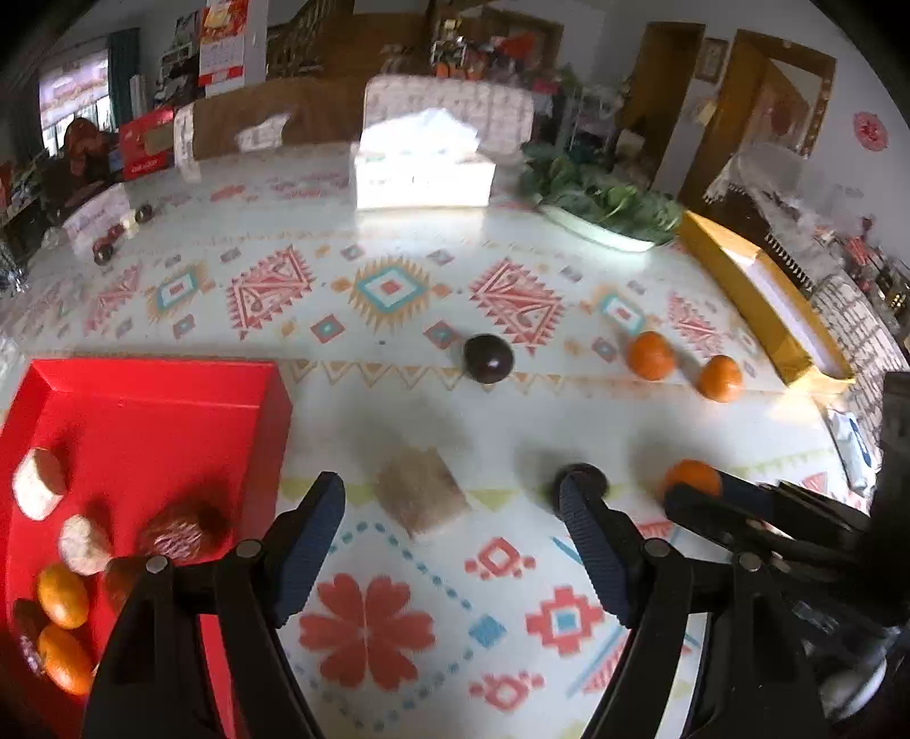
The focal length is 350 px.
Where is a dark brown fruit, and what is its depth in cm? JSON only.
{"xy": [488, 355], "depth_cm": 18.0}
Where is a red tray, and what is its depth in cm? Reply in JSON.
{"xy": [206, 452], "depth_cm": 13.9}
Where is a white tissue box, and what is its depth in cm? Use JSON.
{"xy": [387, 181], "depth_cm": 28.0}
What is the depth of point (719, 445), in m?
0.189
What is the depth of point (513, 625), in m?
0.118
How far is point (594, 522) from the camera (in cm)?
8.3
